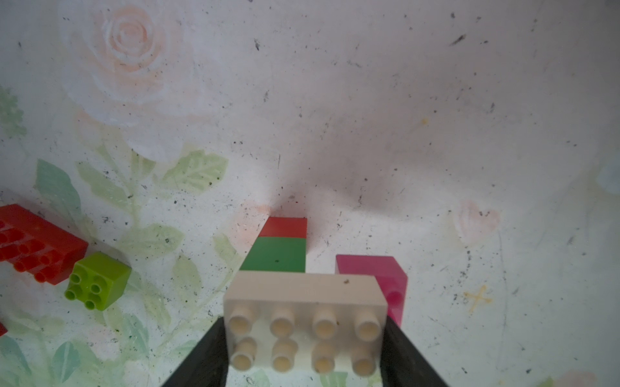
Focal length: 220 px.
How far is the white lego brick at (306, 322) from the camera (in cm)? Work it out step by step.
Physical span ≈ 5.9 cm
Opposite edges: (224, 319), (384, 326)
Span in pixels = √((384 - 224)² + (326 - 319)²) = 160 px
Distance = focal length · physical span / span in pixels = 220 · 5.9 / 160 = 8.1 cm
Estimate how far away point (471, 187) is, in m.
0.161
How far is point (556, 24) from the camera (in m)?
0.134
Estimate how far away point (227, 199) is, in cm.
16.9
